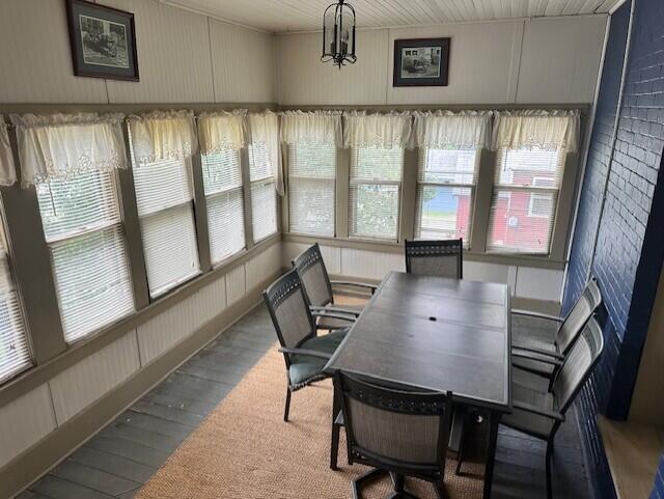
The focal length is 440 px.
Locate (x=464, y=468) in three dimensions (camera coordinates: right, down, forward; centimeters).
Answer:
(76, 125, 253)

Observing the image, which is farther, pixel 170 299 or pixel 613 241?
pixel 170 299

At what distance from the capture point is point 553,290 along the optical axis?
4.35 meters

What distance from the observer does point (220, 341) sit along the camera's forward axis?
3.97m

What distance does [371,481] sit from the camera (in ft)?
8.00

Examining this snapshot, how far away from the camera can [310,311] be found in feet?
10.1

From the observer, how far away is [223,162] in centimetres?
392

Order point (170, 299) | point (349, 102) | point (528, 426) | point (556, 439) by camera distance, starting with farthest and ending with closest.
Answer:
point (349, 102), point (170, 299), point (556, 439), point (528, 426)

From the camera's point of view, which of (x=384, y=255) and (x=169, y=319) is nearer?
(x=169, y=319)

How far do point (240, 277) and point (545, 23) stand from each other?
3535mm

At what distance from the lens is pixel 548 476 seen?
88.7 inches

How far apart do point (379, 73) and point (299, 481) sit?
3.56 meters

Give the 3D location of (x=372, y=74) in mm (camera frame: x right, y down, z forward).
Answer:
(398, -1704, 4297)

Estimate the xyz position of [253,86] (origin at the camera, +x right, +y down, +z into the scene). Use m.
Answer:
(-0.75, -1.56, 4.24)

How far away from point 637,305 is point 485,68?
2666mm

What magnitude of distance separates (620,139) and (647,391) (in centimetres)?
151

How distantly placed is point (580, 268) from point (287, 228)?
298 cm

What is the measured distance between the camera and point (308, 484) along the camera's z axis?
2422mm

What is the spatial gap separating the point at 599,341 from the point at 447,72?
287 cm

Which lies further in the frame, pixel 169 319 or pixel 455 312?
pixel 169 319

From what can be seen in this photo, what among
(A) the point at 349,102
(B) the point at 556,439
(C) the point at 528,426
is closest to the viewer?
(C) the point at 528,426

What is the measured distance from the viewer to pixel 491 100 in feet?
13.2

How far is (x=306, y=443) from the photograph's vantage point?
272 cm
